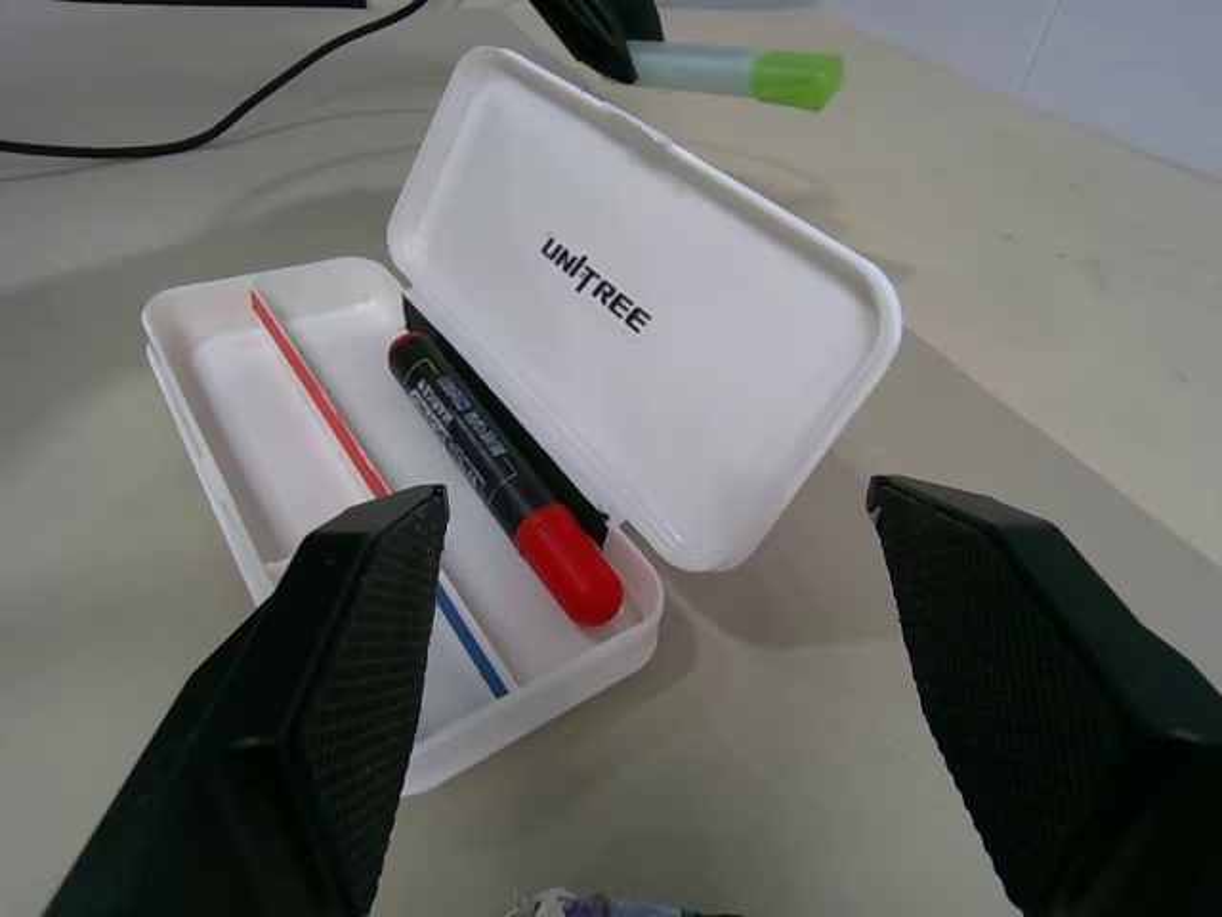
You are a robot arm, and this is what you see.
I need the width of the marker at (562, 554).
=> Maybe 1.4 cm.
